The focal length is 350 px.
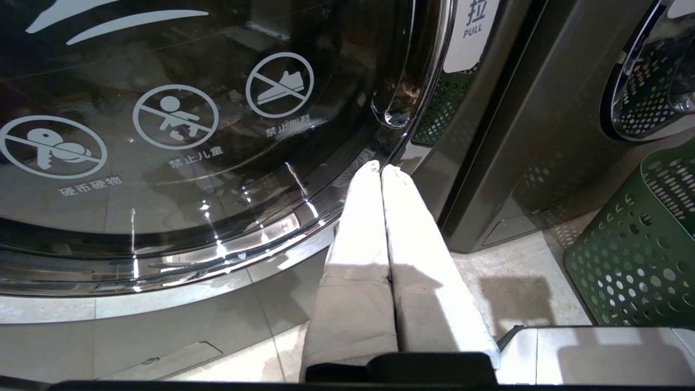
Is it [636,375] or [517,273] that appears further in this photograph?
[517,273]

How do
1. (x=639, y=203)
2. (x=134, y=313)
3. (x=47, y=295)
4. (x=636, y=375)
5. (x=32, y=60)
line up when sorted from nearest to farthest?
(x=32, y=60) → (x=47, y=295) → (x=134, y=313) → (x=636, y=375) → (x=639, y=203)

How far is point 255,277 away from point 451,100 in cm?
29.6

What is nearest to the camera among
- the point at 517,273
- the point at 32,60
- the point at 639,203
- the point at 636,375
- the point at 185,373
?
the point at 32,60

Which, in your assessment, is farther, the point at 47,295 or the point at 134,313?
the point at 134,313

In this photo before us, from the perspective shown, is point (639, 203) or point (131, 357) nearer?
point (131, 357)

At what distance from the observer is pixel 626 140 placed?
0.541 meters

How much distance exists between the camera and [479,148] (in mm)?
533

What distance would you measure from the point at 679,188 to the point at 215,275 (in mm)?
790

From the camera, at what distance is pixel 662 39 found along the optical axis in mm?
374

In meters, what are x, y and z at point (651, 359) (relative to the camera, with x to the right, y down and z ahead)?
(0.388, 0.206, 0.454)

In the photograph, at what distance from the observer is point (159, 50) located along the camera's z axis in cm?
20.7

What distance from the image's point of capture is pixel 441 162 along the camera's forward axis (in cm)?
44.8

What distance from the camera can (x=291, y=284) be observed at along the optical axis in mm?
516

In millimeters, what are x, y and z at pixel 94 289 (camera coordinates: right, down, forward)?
(-232, 84, 323)

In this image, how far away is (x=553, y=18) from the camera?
1.180 feet

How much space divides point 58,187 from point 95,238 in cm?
9.0

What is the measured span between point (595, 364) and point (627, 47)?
0.380m

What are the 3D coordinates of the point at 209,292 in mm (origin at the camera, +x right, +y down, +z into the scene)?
(-159, 107, 405)

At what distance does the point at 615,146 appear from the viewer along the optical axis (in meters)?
0.556

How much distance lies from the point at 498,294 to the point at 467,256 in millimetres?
100

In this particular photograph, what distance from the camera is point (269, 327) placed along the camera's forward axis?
625mm

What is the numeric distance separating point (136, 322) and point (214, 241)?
0.521ft
